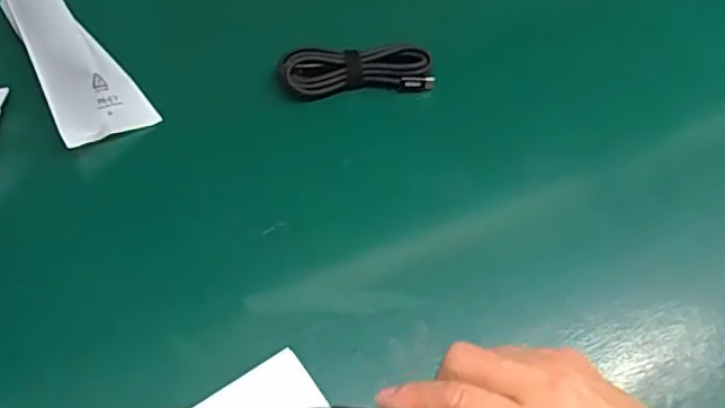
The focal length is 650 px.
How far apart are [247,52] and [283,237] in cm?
33.6

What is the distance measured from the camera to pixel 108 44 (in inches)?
24.98

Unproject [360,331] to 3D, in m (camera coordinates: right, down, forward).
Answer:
(-0.001, 0.076, 0.387)

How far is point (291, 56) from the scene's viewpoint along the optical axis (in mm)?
463

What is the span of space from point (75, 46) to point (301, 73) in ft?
0.504

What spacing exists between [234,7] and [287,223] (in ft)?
1.153

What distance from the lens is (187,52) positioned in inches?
26.14

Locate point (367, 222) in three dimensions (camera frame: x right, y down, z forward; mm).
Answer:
(3, 12, 424)

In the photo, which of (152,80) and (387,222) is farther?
(152,80)

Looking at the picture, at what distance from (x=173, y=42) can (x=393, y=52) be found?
0.291 m

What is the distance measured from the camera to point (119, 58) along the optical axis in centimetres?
63.7

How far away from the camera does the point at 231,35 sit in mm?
680

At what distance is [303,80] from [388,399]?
0.778 feet

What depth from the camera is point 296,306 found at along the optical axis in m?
0.390

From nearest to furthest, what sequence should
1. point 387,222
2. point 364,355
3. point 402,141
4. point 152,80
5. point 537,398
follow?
point 537,398
point 364,355
point 387,222
point 402,141
point 152,80

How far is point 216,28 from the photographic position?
0.675m

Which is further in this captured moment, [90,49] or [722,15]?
[722,15]

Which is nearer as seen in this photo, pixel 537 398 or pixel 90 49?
pixel 537 398

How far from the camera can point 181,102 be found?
2.136ft

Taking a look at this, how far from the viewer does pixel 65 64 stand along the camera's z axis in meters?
0.426

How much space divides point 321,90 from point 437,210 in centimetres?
11.9

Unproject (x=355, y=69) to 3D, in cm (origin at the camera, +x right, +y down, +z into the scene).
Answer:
(-0.6, -9.6, 46.3)

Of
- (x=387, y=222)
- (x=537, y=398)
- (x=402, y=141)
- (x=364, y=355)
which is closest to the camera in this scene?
(x=537, y=398)
